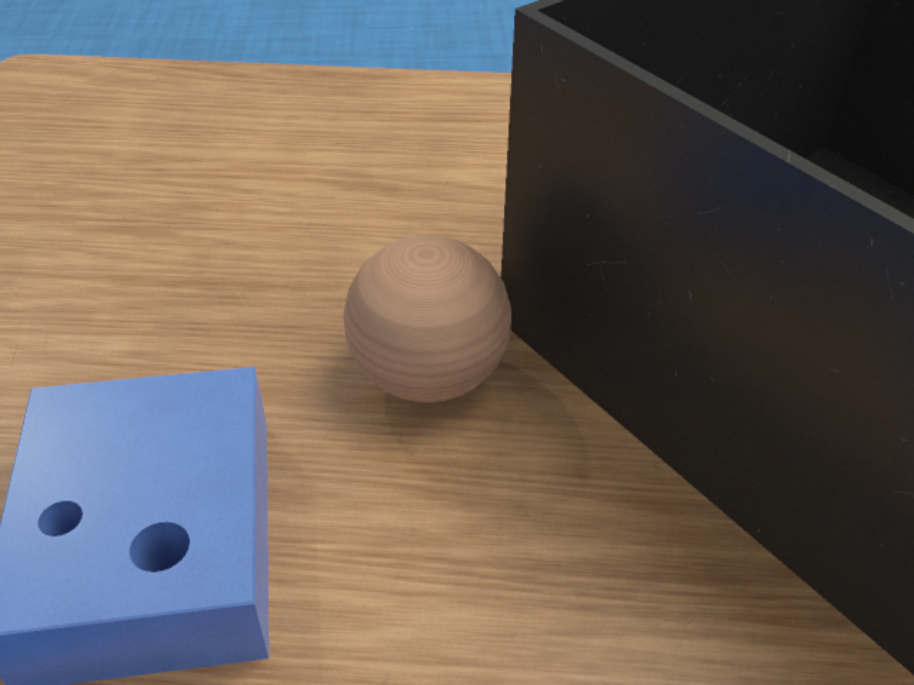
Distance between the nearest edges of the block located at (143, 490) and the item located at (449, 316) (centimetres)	3
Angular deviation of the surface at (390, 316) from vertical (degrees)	40
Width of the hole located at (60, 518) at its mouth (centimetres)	1
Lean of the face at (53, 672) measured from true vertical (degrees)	0
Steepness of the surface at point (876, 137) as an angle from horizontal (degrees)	90
